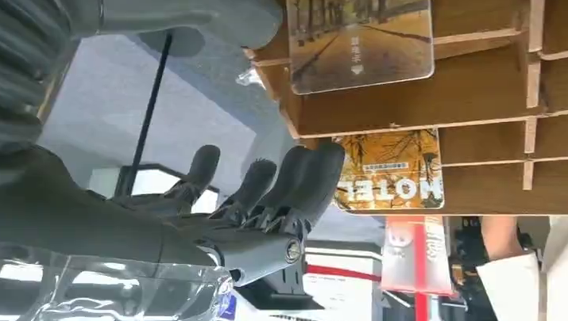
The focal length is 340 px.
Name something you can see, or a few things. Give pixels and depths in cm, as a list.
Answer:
- card [361, 24]: 13.1 cm

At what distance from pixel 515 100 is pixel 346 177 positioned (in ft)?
0.27

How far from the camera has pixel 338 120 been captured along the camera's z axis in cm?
16.8

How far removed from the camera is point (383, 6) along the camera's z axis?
127 mm

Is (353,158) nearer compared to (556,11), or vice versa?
(556,11)

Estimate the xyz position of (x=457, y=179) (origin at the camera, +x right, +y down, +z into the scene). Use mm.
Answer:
(91, 10, 182)

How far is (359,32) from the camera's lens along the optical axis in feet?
0.43

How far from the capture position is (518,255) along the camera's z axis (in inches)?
30.59

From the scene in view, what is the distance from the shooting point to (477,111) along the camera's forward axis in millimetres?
145

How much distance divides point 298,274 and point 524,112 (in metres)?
1.26

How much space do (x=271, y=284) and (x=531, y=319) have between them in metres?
0.74

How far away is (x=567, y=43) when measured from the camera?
0.390 feet

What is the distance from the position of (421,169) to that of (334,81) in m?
0.07

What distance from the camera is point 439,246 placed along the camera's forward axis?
42.6cm

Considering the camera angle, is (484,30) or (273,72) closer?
(484,30)

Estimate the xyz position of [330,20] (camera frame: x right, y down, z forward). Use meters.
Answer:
(0.019, -0.056, 0.136)

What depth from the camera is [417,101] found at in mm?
156
